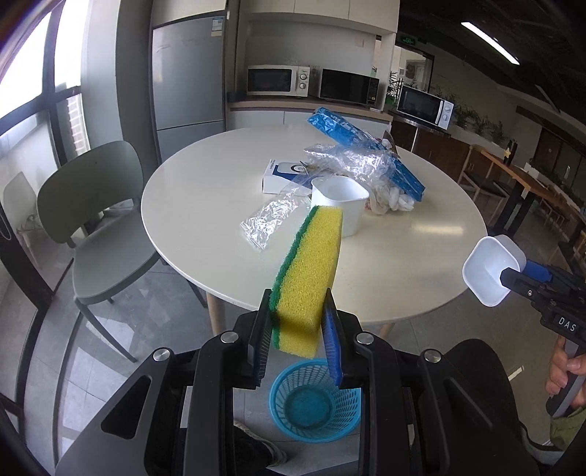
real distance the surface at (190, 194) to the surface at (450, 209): 19.3 inches.
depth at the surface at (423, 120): 54.2 inches.
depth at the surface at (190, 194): 13.4 inches.
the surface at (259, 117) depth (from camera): 53.3 inches.
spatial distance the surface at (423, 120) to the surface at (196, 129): 66.1 inches.
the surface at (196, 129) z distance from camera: 49.5 inches.
